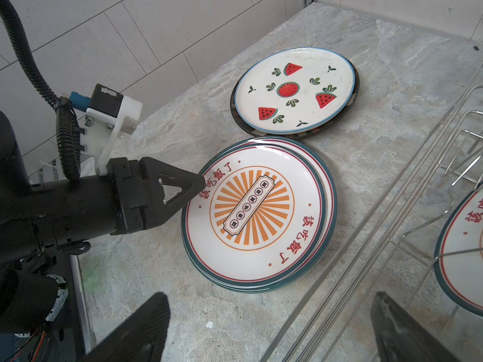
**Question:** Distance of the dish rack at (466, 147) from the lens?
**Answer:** around 11.6 in

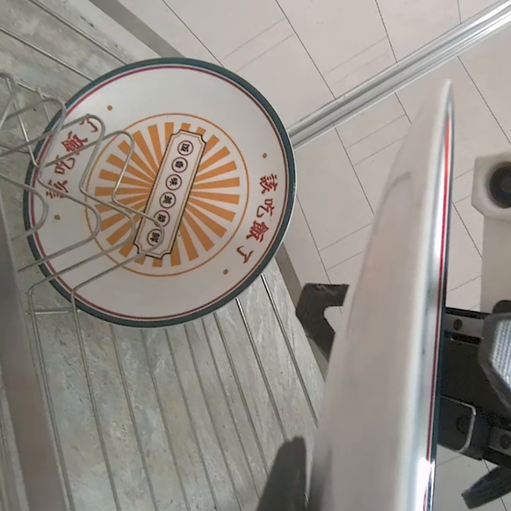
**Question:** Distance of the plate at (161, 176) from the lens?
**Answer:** around 13.2 in

